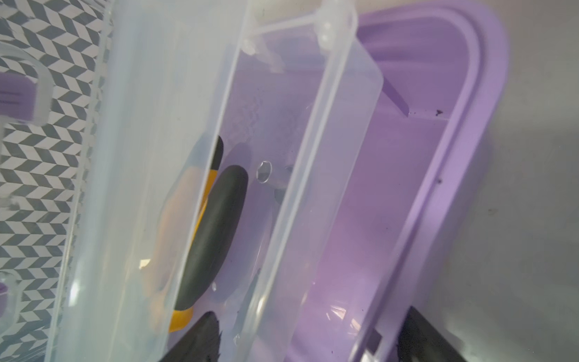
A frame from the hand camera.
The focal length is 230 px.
**what depth is the surface at (552,184) at
Measure in cm.**
10.1 cm

**What is the depth value of the surface at (547,68)? Measure in cm.**
10.6 cm

**How far is the surface at (341,299) from me, looking through this camera? Measure in cm.**
15.2 cm

**Now determine: the surface at (389,194) or the surface at (548,142), which is farther from the camera?**
The surface at (389,194)

**Tell me the distance between the camera and the surface at (483,224). Measure in cm.**
11.3 cm

